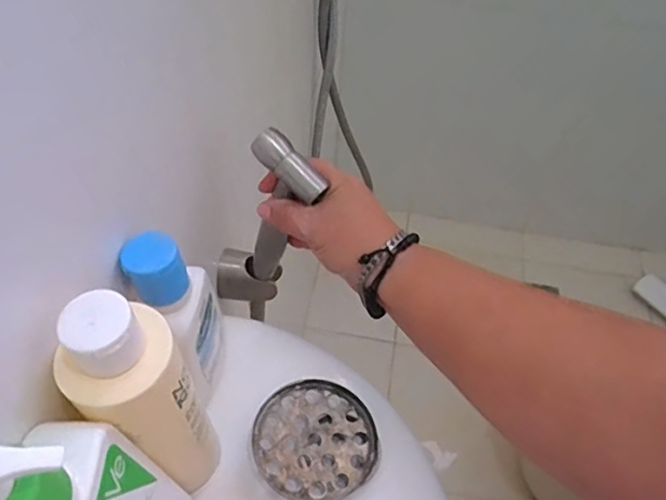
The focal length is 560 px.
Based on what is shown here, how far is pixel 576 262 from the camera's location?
1.321 metres

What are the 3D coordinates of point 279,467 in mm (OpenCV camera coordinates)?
(-30, 123, 315)

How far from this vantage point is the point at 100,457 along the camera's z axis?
0.688ft

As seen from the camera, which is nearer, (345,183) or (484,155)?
(345,183)

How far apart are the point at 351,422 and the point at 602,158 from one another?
0.814m

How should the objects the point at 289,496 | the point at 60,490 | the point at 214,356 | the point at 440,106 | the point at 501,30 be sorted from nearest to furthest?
the point at 60,490
the point at 289,496
the point at 214,356
the point at 501,30
the point at 440,106

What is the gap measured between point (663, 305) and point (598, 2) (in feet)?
2.686

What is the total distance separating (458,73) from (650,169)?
0.397 m

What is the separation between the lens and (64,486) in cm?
19.1

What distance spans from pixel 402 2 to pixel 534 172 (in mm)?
433

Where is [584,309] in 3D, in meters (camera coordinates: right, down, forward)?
(0.137, 0.032, 0.304)

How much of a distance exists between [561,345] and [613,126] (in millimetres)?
708

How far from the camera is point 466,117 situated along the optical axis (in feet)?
3.895

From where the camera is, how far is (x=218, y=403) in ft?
1.119

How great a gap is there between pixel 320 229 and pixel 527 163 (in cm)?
90.5

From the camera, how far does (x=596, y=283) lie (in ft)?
4.333

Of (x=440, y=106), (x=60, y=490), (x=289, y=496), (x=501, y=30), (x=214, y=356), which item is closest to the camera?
(x=60, y=490)

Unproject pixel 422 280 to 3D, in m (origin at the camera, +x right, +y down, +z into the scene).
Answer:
(0.054, 0.018, 0.337)

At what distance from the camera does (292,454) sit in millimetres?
321

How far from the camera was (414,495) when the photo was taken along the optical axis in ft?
1.049

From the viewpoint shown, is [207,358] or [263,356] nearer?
[207,358]

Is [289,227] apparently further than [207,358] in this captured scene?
Yes

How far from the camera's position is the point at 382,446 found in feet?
1.086
